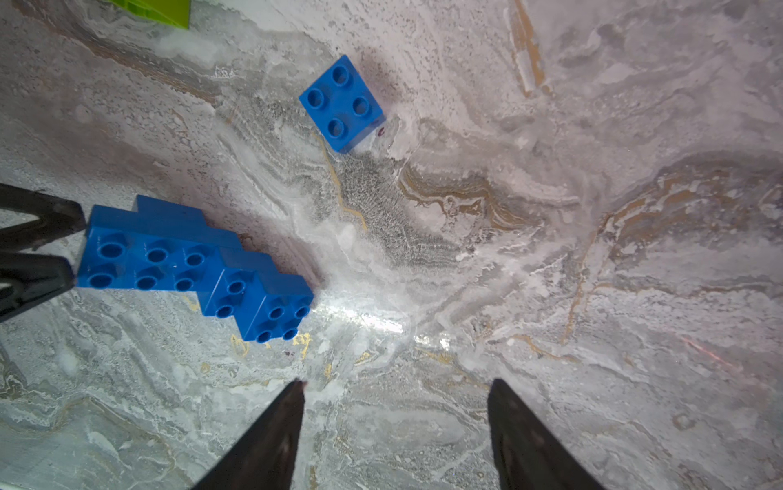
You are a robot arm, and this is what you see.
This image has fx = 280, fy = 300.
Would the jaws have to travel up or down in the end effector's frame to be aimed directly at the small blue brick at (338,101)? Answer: up
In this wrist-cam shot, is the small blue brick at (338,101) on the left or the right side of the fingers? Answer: left
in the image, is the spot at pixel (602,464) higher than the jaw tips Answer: no
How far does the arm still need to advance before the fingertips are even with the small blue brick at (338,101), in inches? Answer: 3.6
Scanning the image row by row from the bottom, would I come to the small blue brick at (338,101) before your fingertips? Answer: no
